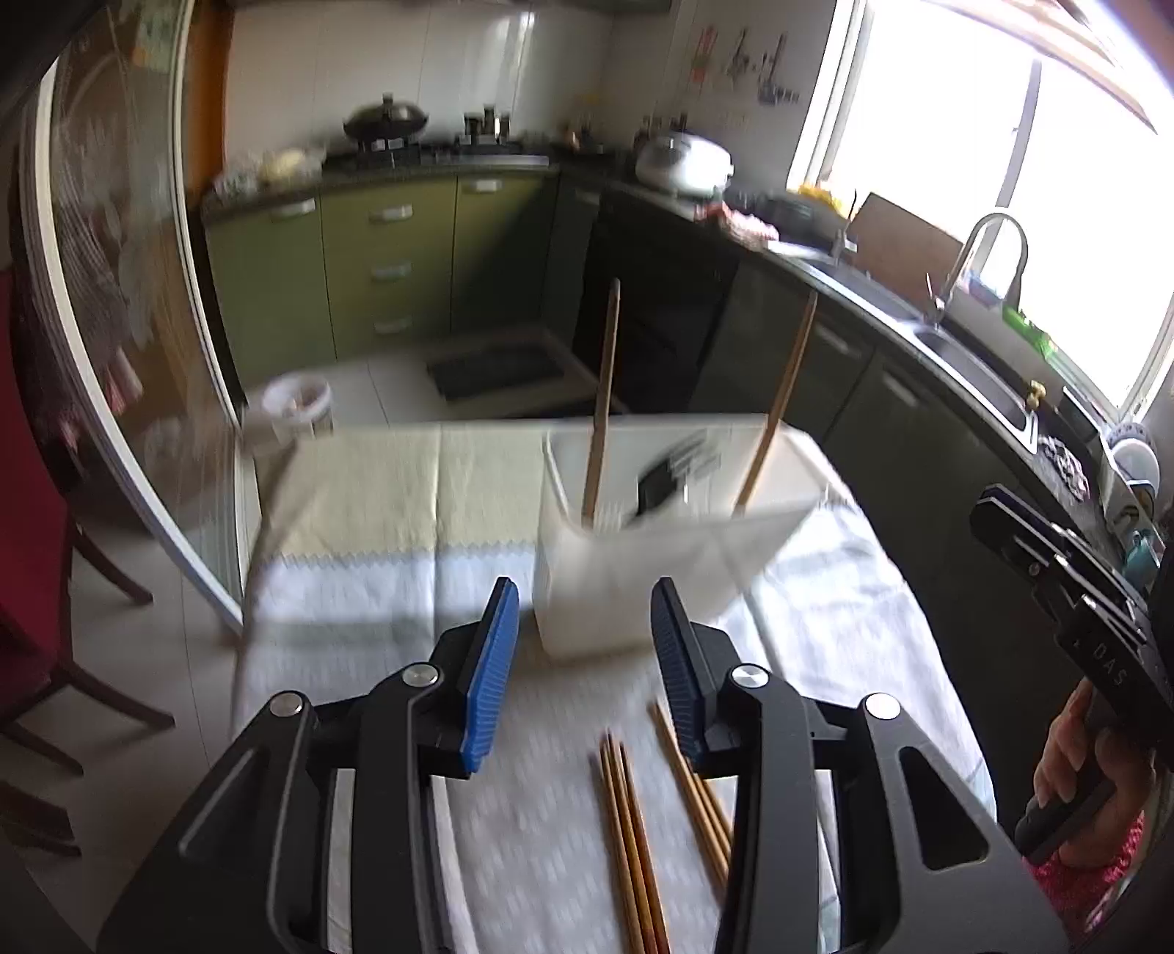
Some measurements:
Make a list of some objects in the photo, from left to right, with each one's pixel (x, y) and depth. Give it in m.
white trash can: [292, 406]; 1.251 m
gas stove: [467, 150]; 1.334 m
dark floor mat: [491, 369]; 1.715 m
white plastic bin: [592, 588]; 0.214 m
white rice cooker: [683, 164]; 1.157 m
wooden chopstick: [704, 828]; 0.217 m
stainless steel sink: [857, 283]; 1.033 m
wooden cutting board: [898, 248]; 0.979 m
metal faucet: [941, 303]; 0.847 m

